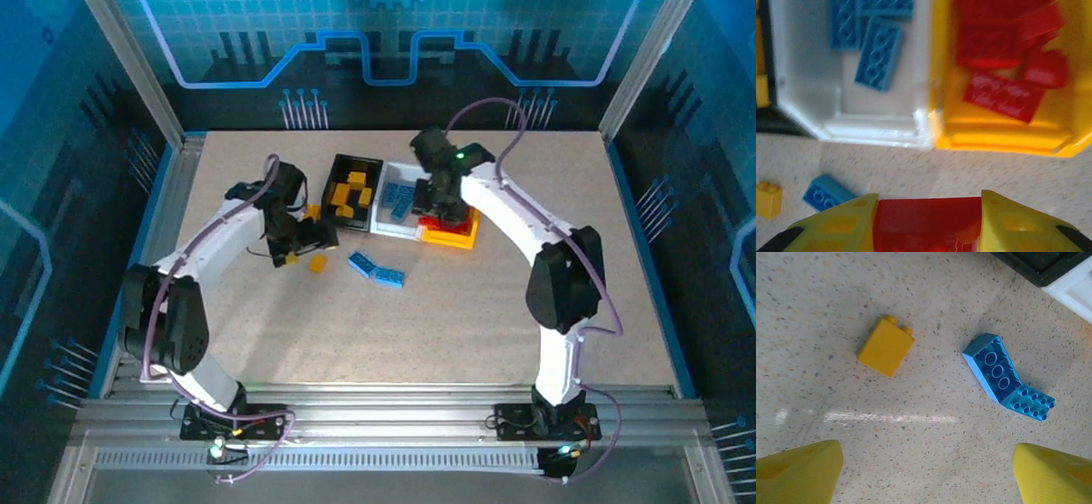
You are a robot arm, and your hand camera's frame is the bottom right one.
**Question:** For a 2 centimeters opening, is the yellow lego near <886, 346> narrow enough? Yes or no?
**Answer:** No

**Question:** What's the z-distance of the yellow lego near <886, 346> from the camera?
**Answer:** 16.0 centimeters

